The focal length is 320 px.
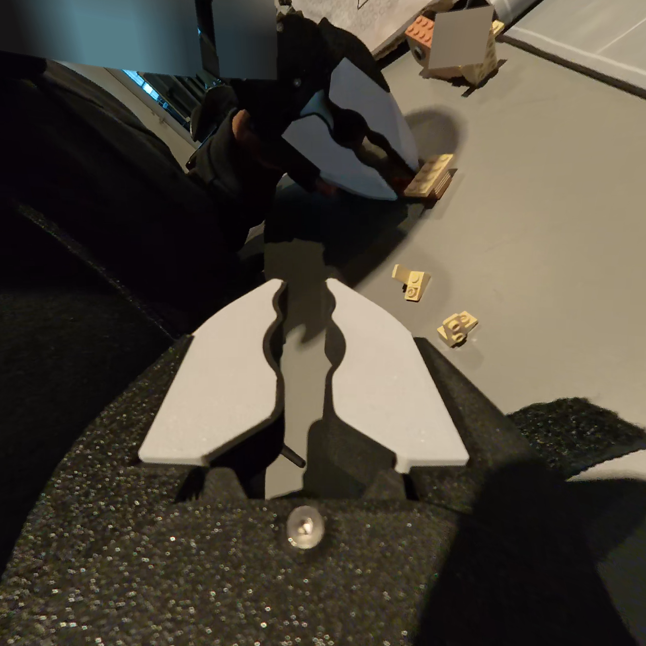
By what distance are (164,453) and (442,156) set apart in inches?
8.52

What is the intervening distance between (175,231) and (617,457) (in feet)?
0.84

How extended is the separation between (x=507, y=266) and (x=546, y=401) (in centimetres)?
6.4

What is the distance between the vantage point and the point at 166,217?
22.4 centimetres

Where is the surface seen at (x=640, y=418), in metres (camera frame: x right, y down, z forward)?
(0.096, 0.029, 0.106)

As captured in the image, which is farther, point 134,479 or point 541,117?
point 541,117

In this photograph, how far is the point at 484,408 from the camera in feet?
0.26

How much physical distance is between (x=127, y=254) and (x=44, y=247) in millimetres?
42

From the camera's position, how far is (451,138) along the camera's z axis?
22.1cm

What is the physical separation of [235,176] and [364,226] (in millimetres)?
136

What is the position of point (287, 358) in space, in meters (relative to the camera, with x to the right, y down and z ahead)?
(-0.026, 0.024, 0.227)

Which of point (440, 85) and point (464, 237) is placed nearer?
point (464, 237)

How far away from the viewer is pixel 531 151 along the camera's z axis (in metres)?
0.17

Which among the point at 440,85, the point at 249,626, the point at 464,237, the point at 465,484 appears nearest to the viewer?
the point at 249,626

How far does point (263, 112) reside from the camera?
219 mm

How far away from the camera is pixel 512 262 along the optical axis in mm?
154

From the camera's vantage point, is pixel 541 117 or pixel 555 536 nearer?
pixel 555 536

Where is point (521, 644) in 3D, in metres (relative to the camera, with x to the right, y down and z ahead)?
(0.024, 0.039, 0.043)

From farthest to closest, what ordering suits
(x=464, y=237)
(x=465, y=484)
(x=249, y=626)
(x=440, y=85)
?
(x=440, y=85) > (x=464, y=237) > (x=465, y=484) > (x=249, y=626)

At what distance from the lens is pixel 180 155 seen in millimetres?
3434

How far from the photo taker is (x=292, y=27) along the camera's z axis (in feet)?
0.68

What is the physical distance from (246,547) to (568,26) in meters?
0.30

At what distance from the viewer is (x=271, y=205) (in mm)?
352
